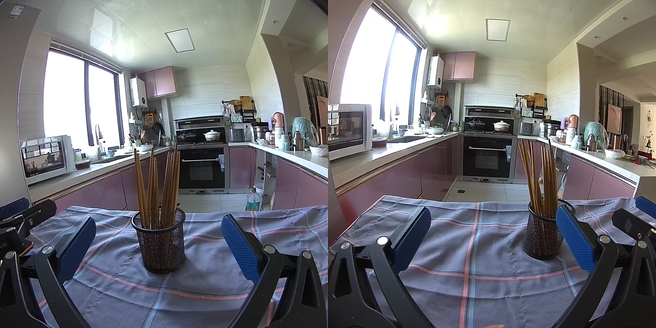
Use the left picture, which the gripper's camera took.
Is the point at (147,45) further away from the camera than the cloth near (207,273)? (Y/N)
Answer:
Y
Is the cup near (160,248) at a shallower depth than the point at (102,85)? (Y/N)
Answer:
Y
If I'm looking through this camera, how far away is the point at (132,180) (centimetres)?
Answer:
131.8cm.
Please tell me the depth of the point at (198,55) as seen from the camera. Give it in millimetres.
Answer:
The camera is 2043mm from the point at (198,55).
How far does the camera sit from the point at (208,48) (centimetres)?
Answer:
I'd estimate 181.3cm.
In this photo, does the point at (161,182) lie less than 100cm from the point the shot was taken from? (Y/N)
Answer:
N
